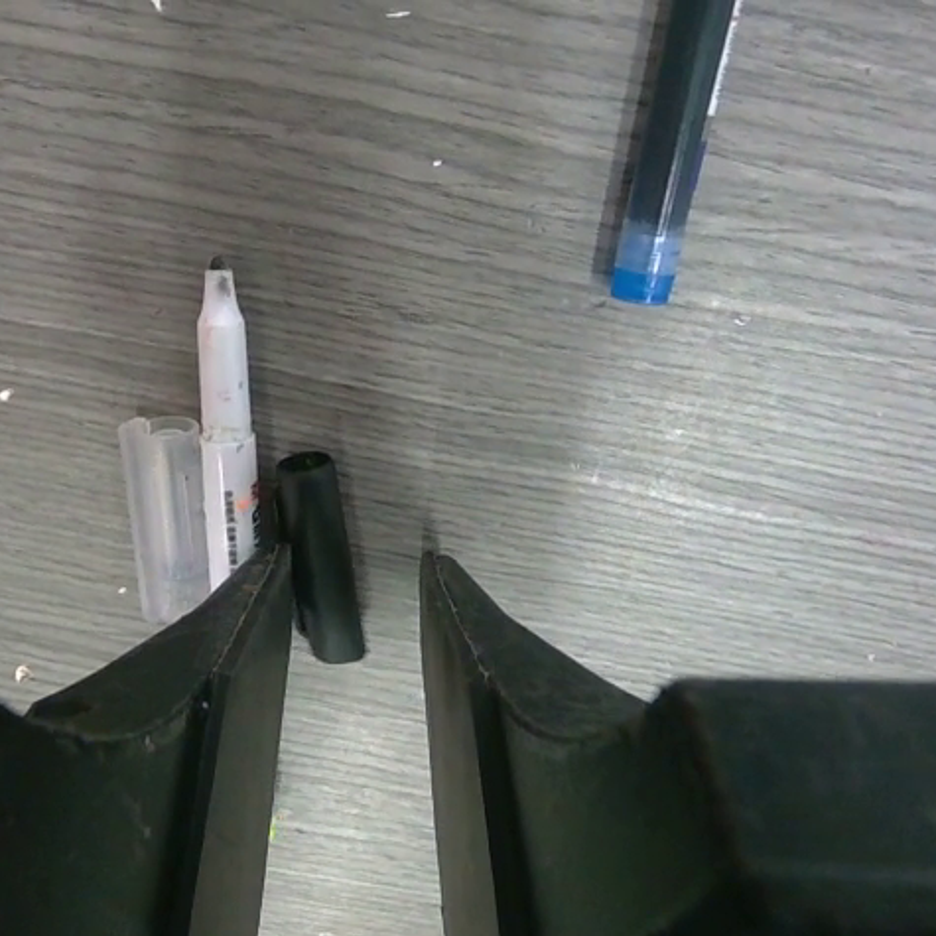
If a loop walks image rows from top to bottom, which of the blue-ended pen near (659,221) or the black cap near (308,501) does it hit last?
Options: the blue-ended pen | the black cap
the black cap

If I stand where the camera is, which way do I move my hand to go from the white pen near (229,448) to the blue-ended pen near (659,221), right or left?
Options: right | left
right

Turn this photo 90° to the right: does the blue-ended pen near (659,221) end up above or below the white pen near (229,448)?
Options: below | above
below

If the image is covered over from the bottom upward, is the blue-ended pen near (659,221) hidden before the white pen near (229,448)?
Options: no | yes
no

